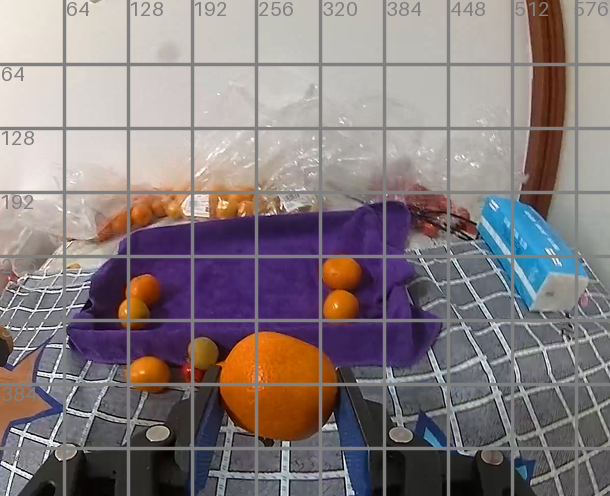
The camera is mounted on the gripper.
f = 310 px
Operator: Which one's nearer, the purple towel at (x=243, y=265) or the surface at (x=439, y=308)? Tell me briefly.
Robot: The nearer one is the surface at (x=439, y=308).
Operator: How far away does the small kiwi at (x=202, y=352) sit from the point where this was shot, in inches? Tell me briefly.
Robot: Around 8.8 inches.
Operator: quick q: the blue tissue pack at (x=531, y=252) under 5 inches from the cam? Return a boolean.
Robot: false
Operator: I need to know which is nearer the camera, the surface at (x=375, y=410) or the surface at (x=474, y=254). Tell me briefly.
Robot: The surface at (x=375, y=410).
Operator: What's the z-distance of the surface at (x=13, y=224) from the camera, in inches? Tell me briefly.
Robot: About 17.7 inches from the camera.
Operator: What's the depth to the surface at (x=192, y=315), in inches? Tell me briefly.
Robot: 12.0 inches from the camera.
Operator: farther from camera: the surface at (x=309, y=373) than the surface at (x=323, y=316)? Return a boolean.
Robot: false
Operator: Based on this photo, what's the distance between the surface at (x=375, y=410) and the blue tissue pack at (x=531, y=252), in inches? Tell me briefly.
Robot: approx 11.8 inches
